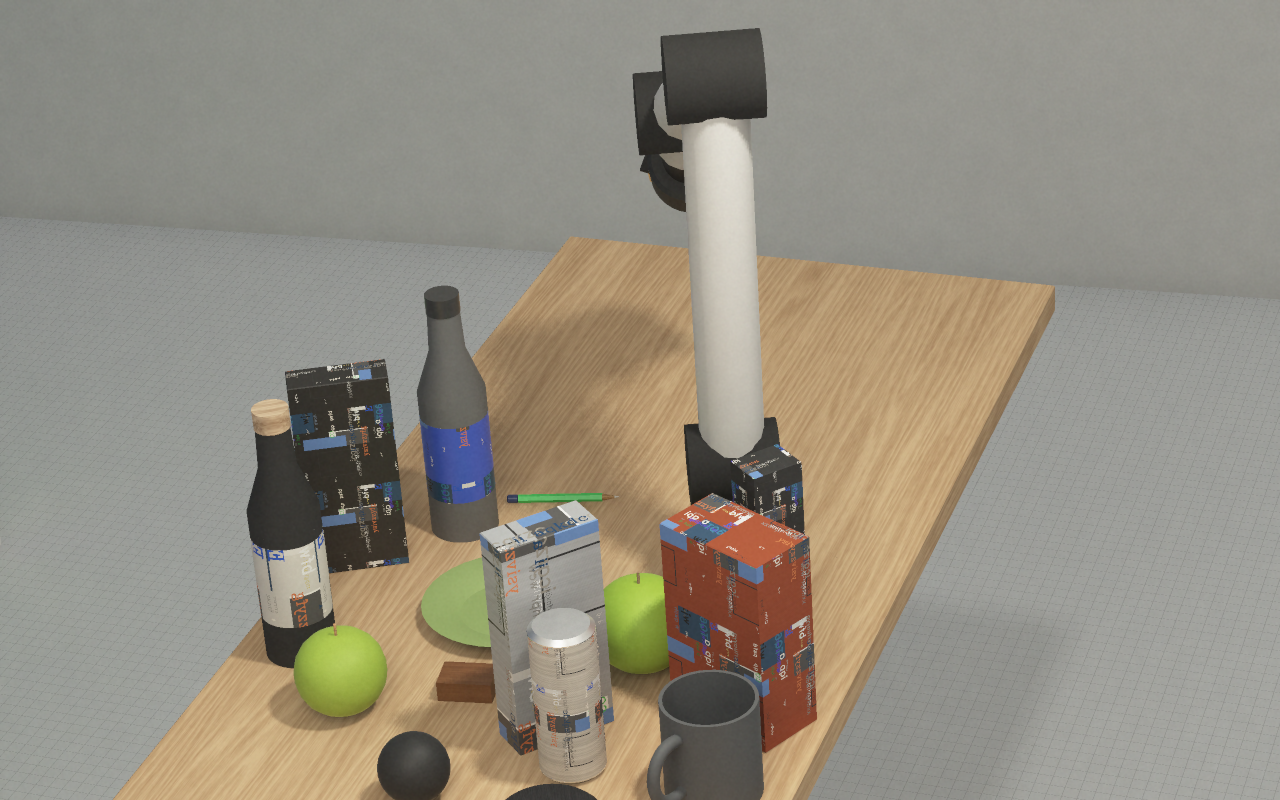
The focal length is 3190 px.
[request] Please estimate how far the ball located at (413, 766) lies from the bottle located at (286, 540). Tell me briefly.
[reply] About 0.25 m, straight-line.
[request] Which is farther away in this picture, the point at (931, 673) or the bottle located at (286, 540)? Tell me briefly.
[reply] The point at (931, 673) lies farther out.
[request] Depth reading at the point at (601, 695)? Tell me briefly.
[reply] That's 2.46 m.
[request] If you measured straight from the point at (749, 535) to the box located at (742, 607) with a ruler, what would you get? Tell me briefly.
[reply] Around 0.06 m.
